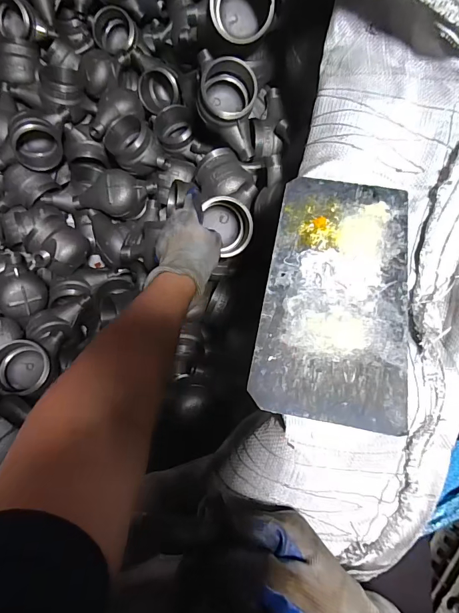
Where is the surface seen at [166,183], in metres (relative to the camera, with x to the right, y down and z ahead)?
(-0.114, -0.222, 0.677)

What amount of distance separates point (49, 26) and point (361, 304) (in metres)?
0.805

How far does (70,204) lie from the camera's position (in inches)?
28.20

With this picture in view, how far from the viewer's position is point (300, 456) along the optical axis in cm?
27.7

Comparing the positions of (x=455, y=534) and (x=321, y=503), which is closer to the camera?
(x=321, y=503)

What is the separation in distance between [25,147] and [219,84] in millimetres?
383

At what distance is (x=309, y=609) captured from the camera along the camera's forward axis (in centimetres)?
23.8

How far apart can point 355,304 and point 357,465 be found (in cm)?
12.8

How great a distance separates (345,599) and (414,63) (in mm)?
459

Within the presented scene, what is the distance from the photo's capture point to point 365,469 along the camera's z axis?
0.295 m

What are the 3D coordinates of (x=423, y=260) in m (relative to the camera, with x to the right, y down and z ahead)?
(0.174, -0.041, 0.335)

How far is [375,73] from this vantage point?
0.380m

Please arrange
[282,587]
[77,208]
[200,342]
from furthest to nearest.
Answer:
1. [77,208]
2. [200,342]
3. [282,587]

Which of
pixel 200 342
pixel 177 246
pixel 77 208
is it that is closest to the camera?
pixel 177 246

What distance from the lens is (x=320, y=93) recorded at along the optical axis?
400 millimetres

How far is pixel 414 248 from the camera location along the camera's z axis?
1.150ft

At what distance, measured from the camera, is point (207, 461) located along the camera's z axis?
37.7 centimetres

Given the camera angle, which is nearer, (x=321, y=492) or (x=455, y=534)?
(x=321, y=492)

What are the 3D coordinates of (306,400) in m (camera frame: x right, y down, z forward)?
(0.058, 0.071, 0.282)

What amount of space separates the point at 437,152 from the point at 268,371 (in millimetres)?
265

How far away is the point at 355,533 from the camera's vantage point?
12.25 inches

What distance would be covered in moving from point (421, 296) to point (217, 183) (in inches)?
13.55

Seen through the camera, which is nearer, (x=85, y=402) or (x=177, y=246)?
(x=85, y=402)
